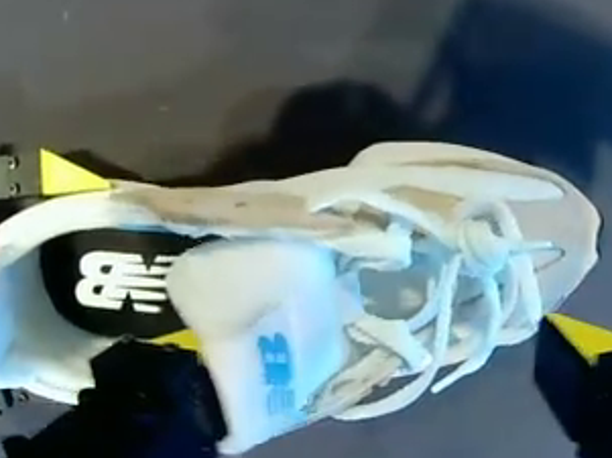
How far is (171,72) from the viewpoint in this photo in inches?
8.08

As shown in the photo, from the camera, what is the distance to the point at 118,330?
0.190 metres

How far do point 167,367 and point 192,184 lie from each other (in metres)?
0.149

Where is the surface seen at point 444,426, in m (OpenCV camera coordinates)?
(0.081, 0.130, 0.246)

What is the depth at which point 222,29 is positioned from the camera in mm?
202

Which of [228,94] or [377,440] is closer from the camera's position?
[228,94]

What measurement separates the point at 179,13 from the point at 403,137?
13.7 cm

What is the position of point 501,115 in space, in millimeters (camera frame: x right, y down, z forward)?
(106, -62, 211)

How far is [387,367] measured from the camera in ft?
0.455

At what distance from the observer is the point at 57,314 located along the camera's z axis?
18.5 cm

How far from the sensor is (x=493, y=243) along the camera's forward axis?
134 millimetres

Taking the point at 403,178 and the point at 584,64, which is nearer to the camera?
the point at 403,178

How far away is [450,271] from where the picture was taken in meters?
0.135

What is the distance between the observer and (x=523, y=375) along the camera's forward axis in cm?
24.1

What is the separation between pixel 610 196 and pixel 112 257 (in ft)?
0.931

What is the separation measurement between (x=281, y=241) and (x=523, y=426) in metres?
0.244

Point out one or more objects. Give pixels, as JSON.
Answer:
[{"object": "floppy tongue", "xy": [267, 353]}, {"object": "laces", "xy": [484, 271]}]

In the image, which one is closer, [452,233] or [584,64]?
[452,233]
